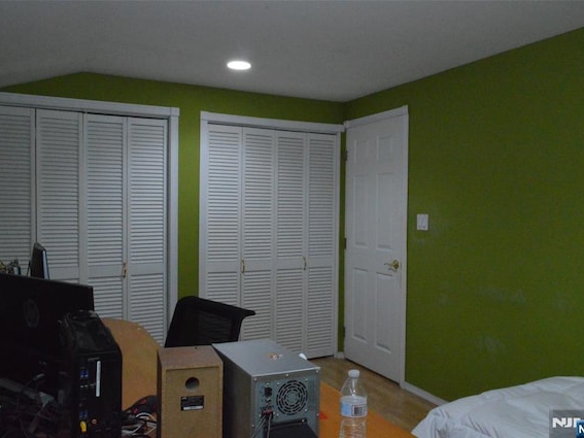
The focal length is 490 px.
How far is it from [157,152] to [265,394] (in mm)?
3191

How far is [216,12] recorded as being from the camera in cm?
255

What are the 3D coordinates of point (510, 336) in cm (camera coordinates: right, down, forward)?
(141, 76, 319)

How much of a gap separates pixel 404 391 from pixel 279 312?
1.30 metres

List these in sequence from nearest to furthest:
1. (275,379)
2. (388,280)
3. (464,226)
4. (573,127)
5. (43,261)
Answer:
1. (275,379)
2. (43,261)
3. (573,127)
4. (464,226)
5. (388,280)

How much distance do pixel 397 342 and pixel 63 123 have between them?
3.22 meters

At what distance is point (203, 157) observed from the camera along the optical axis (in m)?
4.21

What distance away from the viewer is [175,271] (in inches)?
162

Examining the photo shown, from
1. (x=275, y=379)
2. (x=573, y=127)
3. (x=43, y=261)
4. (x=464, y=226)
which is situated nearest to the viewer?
(x=275, y=379)

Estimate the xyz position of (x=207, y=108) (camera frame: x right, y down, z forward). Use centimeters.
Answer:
(-73, -96, 424)

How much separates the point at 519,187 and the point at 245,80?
7.35ft

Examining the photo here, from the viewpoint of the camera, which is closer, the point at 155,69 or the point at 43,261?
the point at 43,261

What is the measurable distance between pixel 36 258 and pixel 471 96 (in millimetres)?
2945

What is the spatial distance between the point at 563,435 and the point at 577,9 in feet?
6.72

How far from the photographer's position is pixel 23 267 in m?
3.61

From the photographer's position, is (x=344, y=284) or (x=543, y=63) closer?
(x=543, y=63)

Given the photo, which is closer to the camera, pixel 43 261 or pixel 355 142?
pixel 43 261

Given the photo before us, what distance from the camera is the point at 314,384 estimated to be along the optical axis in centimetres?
131

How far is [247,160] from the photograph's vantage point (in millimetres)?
4429

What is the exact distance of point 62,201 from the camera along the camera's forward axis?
373 centimetres

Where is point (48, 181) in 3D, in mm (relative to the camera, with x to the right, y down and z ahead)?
(-1842, -281, 3686)

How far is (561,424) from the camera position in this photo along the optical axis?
2094 millimetres

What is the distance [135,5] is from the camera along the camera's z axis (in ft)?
8.00
